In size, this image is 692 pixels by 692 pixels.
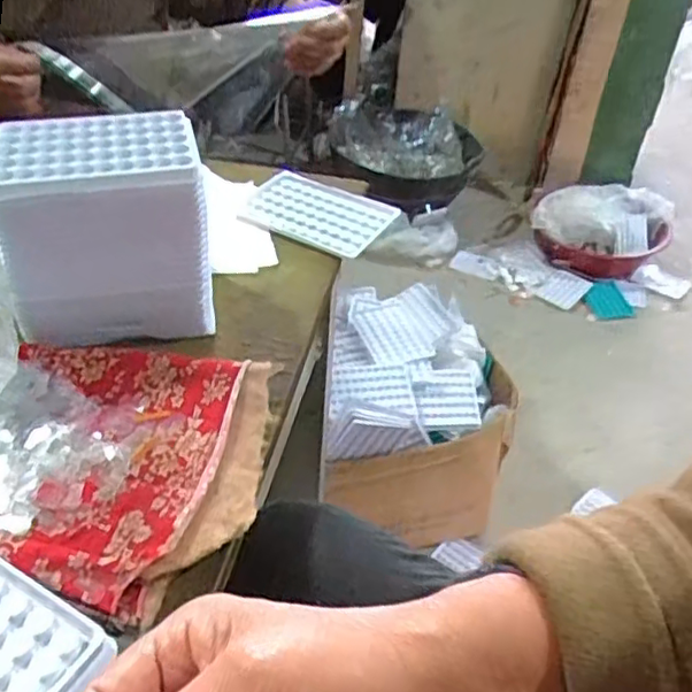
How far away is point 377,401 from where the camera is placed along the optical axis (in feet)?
3.15

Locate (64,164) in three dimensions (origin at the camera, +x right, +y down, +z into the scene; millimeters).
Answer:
(-168, -109, 410)

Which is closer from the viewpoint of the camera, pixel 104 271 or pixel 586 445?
pixel 104 271

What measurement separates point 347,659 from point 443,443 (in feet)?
2.56

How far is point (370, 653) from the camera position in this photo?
8.92 inches

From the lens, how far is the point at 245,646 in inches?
8.80

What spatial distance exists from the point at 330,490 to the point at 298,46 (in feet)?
1.92

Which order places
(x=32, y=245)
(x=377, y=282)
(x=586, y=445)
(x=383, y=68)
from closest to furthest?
(x=32, y=245)
(x=586, y=445)
(x=377, y=282)
(x=383, y=68)

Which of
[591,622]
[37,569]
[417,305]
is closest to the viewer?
[591,622]

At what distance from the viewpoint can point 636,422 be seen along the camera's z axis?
1487 mm

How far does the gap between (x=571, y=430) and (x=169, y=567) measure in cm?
121.5

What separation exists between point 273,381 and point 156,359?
0.08 m

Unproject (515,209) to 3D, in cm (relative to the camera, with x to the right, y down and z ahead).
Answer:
(49.1, -39.5, 203.2)

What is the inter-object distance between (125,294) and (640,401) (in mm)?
1343

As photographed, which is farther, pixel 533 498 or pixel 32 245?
pixel 533 498

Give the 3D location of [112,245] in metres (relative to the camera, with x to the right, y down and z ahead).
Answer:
(-0.147, -0.063, 0.432)

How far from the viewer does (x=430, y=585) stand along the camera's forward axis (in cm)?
42.5

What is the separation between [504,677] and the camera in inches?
9.64

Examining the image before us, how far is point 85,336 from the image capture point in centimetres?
47.1

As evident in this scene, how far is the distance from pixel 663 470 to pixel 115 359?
4.013 feet

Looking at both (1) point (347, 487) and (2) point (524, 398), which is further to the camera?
(2) point (524, 398)

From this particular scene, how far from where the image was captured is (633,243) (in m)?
1.79

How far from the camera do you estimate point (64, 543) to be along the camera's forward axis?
35.2cm
